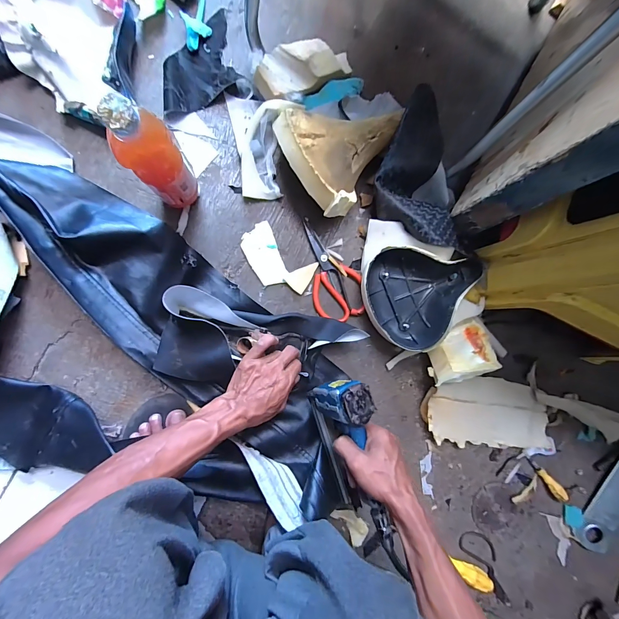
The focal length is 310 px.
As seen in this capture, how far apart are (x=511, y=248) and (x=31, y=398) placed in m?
0.805

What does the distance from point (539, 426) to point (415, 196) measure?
507 millimetres

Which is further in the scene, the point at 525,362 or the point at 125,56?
the point at 525,362

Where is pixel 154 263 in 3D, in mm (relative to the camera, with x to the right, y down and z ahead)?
(-266, -78, 520)

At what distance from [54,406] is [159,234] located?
32.1 cm

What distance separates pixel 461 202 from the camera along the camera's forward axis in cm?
52.8

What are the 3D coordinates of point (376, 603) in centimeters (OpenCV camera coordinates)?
(4.4, 19.8, 20.8)

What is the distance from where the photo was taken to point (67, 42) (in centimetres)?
46.4

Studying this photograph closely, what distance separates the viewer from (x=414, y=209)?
51.7cm

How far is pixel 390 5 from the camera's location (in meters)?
0.582

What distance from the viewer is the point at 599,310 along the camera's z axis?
0.454 meters

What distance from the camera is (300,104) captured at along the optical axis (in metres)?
0.523

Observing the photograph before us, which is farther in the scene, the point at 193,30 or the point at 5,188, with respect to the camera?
the point at 193,30

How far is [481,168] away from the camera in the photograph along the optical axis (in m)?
0.528

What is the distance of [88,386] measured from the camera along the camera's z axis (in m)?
0.509

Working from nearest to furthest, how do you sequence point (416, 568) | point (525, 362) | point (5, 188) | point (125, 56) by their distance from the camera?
1. point (416, 568)
2. point (5, 188)
3. point (125, 56)
4. point (525, 362)

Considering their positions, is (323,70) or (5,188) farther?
(323,70)

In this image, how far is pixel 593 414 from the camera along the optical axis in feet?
2.054

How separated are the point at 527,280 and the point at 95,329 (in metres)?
0.702

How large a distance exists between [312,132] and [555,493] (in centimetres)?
80.8

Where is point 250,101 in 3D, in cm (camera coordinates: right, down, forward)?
(-10.4, -36.5, 54.5)

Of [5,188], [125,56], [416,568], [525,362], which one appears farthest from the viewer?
[525,362]

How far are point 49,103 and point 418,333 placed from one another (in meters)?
0.728
